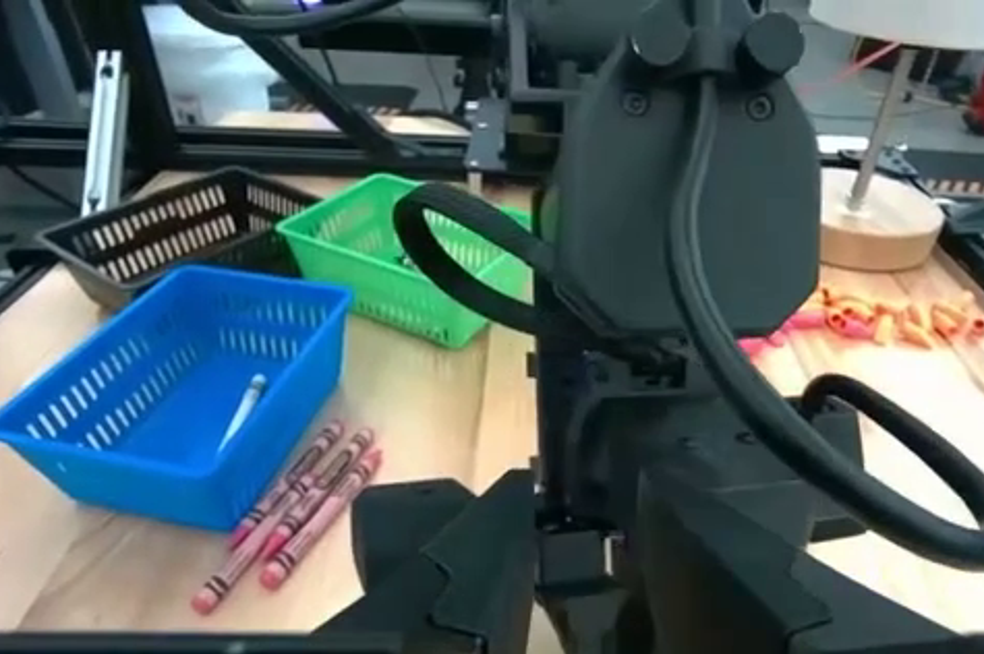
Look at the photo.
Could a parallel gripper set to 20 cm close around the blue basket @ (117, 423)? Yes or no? Yes
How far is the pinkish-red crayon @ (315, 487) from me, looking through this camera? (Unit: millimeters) 336 mm
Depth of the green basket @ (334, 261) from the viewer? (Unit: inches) 16.9 in
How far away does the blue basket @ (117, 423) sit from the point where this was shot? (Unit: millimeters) 356 mm
